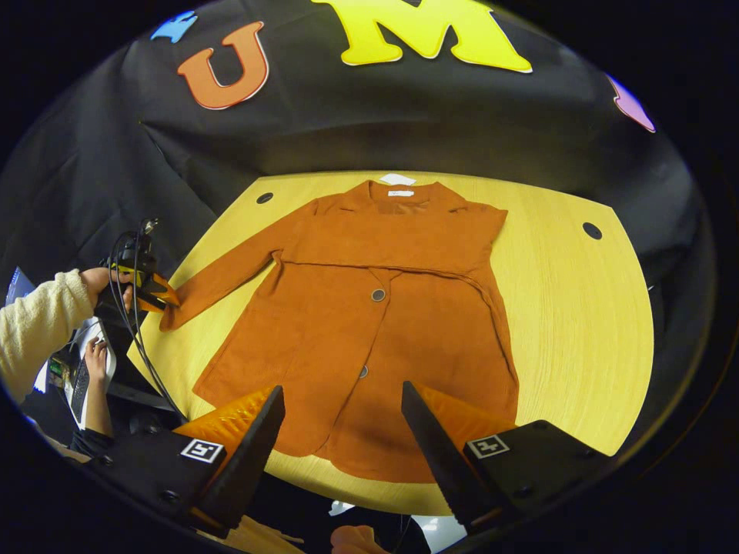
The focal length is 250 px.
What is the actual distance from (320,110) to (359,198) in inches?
10.27

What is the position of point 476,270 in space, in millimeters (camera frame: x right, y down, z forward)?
(167, -12, 359)

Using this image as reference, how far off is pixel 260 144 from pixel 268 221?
0.273m

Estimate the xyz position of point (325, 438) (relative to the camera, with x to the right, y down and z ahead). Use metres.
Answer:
(-0.048, 0.225, 0.238)

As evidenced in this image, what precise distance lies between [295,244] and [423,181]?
0.353 m

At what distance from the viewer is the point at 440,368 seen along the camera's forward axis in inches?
11.05

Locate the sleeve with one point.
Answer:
(388, 254)

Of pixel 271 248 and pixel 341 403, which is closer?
pixel 341 403

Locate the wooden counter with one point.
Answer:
[580, 323]

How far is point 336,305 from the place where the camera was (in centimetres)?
36.6

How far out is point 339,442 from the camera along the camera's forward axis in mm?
236

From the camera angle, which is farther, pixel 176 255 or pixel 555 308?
pixel 176 255

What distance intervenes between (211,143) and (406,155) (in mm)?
583

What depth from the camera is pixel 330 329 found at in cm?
34.0

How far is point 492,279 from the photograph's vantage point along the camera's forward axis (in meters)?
0.346

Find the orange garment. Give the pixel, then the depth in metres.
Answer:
[380, 323], 0.331 metres

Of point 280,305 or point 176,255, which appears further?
point 176,255

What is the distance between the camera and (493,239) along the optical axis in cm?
38.7

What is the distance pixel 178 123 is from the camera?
1.412 ft

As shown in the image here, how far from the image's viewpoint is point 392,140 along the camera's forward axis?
1.626 ft
